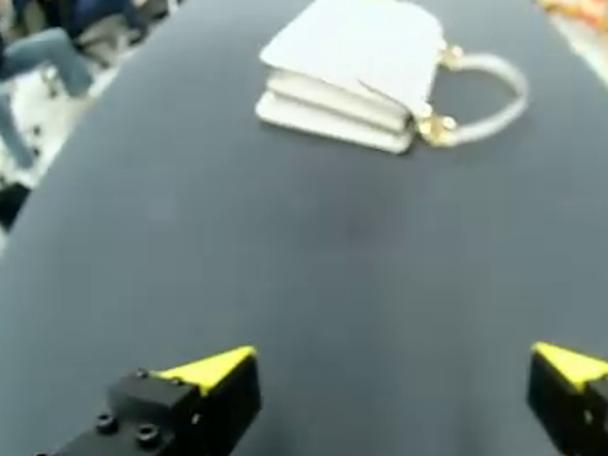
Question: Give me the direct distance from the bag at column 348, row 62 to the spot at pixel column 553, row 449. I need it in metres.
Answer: 0.304

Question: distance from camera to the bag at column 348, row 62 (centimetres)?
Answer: 27.7

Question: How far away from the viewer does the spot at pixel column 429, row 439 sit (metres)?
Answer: 0.167

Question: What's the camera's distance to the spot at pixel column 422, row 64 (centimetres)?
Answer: 30.3

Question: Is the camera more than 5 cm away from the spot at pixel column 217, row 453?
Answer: Yep.

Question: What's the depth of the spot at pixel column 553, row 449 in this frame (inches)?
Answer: 5.9

